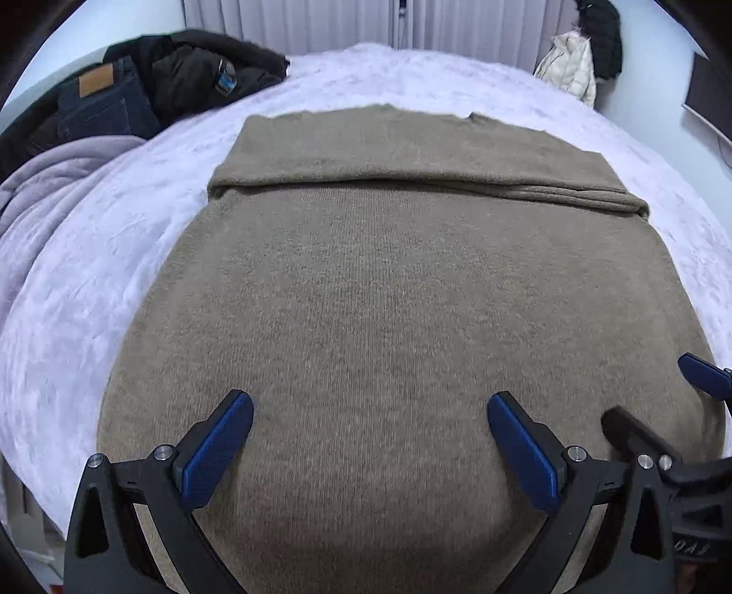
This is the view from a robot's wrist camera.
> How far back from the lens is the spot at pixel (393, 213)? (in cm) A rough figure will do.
About 17 centimetres from the camera.
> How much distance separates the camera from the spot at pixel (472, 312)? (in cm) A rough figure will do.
The camera is 13 centimetres from the spot at pixel (472, 312).
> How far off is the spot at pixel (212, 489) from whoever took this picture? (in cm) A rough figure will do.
Estimated at 6 centimetres.
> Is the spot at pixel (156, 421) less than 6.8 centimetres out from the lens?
No
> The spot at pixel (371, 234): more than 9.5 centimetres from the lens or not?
Yes
